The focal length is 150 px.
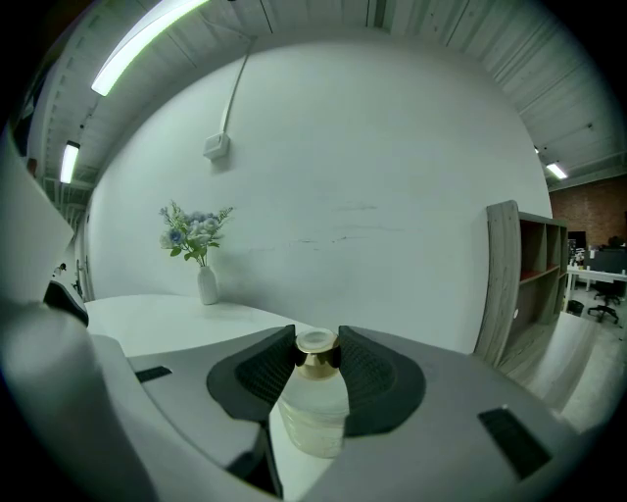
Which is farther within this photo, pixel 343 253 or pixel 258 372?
pixel 343 253

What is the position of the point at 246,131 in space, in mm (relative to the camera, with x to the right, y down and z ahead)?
(-278, -479, 469)

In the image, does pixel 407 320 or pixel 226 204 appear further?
pixel 226 204

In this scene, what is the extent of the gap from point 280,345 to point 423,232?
19.76 inches

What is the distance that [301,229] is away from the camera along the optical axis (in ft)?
1.482

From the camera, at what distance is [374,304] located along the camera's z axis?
431mm

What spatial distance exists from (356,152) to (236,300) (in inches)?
25.87

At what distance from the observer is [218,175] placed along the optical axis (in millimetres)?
486

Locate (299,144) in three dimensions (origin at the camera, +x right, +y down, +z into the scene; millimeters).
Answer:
(-56, -367, 445)

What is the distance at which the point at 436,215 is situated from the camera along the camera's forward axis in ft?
1.315

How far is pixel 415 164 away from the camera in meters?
0.402

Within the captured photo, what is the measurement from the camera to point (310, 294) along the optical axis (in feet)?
1.489

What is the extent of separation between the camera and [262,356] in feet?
0.218

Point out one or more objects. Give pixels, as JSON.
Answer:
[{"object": "small bottle", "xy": [315, 397]}]

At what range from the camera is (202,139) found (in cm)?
50.1

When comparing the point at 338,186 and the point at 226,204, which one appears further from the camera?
the point at 226,204

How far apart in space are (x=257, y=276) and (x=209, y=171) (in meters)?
0.485

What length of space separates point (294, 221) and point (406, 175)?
39.3cm
